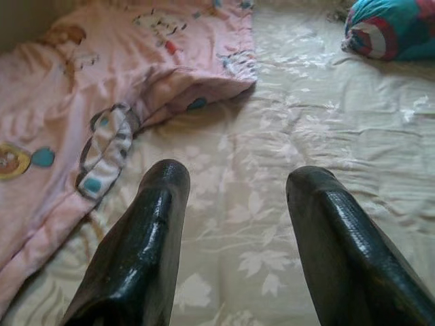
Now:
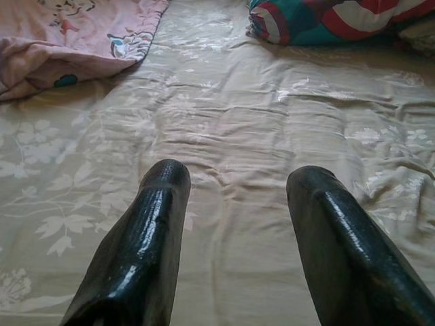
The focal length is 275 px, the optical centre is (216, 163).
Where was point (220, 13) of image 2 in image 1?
[305, 28]
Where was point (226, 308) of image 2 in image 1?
out of view
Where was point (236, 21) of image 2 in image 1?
[323, 35]
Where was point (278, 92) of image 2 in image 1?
[401, 111]
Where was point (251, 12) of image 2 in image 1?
[352, 28]
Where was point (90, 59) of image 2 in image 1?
[225, 82]
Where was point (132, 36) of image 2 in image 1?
[236, 54]
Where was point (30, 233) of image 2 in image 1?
[234, 271]
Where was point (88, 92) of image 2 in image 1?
[219, 115]
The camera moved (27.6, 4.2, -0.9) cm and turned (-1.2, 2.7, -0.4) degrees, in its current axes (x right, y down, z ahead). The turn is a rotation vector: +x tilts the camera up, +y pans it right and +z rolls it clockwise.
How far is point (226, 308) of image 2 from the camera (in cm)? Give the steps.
Match in image 1: out of view, so can't triangulate
Depth by eye: about 34.8 cm
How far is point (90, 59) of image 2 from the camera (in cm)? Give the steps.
Match in image 1: (225, 82)
Lens distortion: small
Corrected for the turn = (225, 82) rotated by (1.2, -2.7, 0.4) degrees = (213, 76)
Disparity in x = 213 - 90 = 123 px
Pixels from centre = 213 - 216 = -3 px
Depth = (focal length * move right - pixels from centre * move ahead) / disparity = (275 * 27.6 - (-3) * (-0.9)) / 123 = (7590 - 2.7) / 123 = 7587.3 / 123 = 61.7 cm
